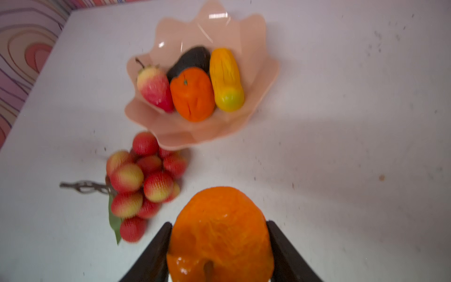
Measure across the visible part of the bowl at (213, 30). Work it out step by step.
Actual span ≈ 23.9 cm
Edge pixels: (134, 96), (266, 52)
Span in the image = √((266 − 134)² + (96 − 52)²) = 139 px
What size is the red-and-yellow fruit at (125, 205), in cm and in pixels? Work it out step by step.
Actual span ≈ 4.0 cm
Edge pixels: (111, 207), (142, 204)
Span in the image = √((142 − 111)² + (207 − 204)²) = 31 px
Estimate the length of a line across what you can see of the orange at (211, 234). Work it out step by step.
Actual span ≈ 4.7 cm
Edge pixels: (171, 234), (268, 234)
Span in the image = 268 − 171 = 97 px
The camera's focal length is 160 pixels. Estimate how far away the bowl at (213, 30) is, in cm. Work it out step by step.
Depth = focal length × actual span / span in the image = 160 × 23.9 / 139 = 27.5 cm
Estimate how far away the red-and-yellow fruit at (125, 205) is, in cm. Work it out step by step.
Depth = focal length × actual span / span in the image = 160 × 4.0 / 31 = 20.6 cm
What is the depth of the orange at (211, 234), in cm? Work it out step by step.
Depth = focal length × actual span / span in the image = 160 × 4.7 / 97 = 7.8 cm
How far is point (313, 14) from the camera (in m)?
0.313
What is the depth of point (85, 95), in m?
0.393
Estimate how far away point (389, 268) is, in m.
0.185
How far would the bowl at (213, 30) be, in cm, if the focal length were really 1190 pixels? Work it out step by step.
Depth = focal length × actual span / span in the image = 1190 × 23.9 / 139 = 204.6 cm
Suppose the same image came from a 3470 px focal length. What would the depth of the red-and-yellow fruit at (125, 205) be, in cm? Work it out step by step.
Depth = focal length × actual span / span in the image = 3470 × 4.0 / 31 = 447.7 cm
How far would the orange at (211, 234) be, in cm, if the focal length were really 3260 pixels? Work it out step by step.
Depth = focal length × actual span / span in the image = 3260 × 4.7 / 97 = 158.0 cm
